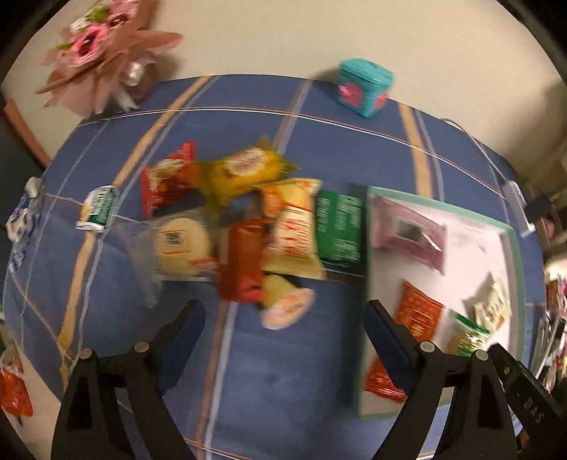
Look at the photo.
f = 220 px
how far apart the surface at x=284, y=282 and the surface at x=291, y=352
Answer: about 67 mm
Tell me: the surface at x=332, y=265 or the surface at x=415, y=121, which is nearer the camera?
Answer: the surface at x=332, y=265
Judging by depth only, is the surface at x=336, y=141 nearer to the viewer than the surface at x=291, y=352? (Y/N)
Answer: N
Which object, the surface at x=354, y=124 or the surface at x=327, y=320, has more distance to the camera?
Answer: the surface at x=354, y=124
What's the camera depth reading for the surface at x=284, y=282?
Answer: about 185 mm
how far apart the surface at x=332, y=265 and the surface at x=336, y=141
Answer: about 181 mm
